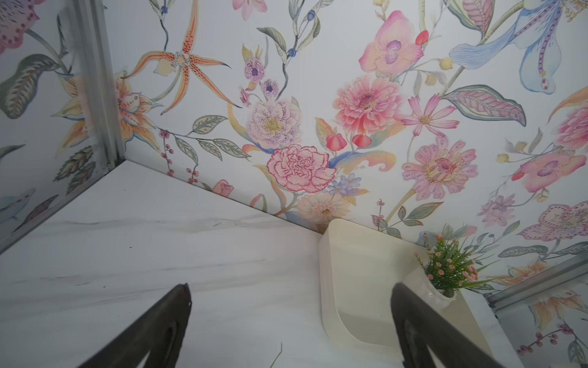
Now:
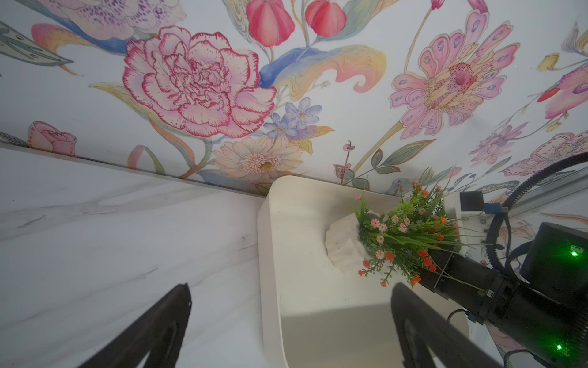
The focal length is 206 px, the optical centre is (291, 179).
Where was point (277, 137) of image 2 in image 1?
[335, 194]
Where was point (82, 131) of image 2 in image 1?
[238, 185]
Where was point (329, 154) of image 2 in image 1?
[367, 207]
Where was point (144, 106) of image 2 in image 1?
[271, 175]
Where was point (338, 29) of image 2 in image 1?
[368, 144]
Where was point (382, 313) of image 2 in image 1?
hidden
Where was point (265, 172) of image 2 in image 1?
[325, 216]
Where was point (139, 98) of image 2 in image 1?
[270, 171]
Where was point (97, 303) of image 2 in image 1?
[240, 267]
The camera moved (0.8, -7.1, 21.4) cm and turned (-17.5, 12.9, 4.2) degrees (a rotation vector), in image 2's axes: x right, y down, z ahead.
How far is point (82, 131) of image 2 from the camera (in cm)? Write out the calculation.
Same point in image 1: (238, 185)
Lens distortion: small
Without the rotation = (238, 185) rotated by (17.5, -12.9, -4.2) degrees = (179, 124)
Shift in x = 179 − 82 = 97 px
Pixels from centre = 179 − 291 = -112 px
Depth = (focal length × move right − pixels from centre × move ahead) ÷ shift = (206 × 0.8 − (-112) × 21.4) ÷ 97 = (164.8 − (-2396.8)) ÷ 97 = 2561.6 ÷ 97 = 26.4 cm
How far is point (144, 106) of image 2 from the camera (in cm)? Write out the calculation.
Same point in image 1: (271, 175)
Lens distortion: small
Without the rotation = (271, 175) rotated by (17.5, -12.9, -4.2) degrees = (217, 111)
Shift in x = 217 − 144 = 73 px
Pixels from centre = 217 − 291 = -74 px
Depth = (focal length × move right − pixels from centre × move ahead) ÷ shift = (206 × 0.8 − (-74) × 21.4) ÷ 73 = (164.8 − (-1583.6)) ÷ 73 = 1748.4 ÷ 73 = 24.0 cm
